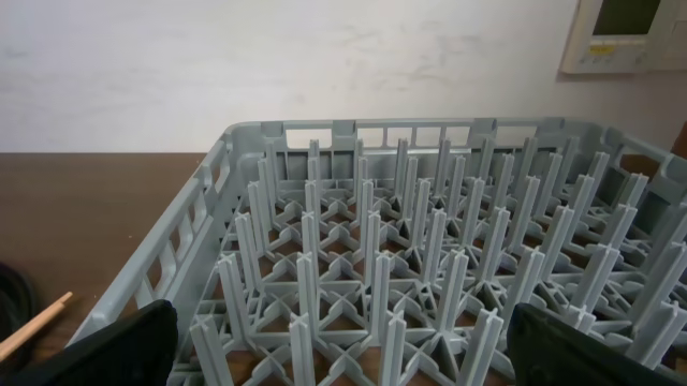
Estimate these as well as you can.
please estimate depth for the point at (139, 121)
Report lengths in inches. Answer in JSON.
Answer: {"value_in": 23.9}
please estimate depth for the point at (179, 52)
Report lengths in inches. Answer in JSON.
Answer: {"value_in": 21.8}
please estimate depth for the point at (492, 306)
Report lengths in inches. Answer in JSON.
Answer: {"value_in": 11.8}
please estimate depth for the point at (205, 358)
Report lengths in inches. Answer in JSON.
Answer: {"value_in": 8.4}
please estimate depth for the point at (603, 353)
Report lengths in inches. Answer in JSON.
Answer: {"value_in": 2.6}
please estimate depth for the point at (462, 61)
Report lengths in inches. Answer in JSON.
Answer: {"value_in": 22.2}
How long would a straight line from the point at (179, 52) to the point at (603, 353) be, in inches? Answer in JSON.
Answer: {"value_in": 24.8}
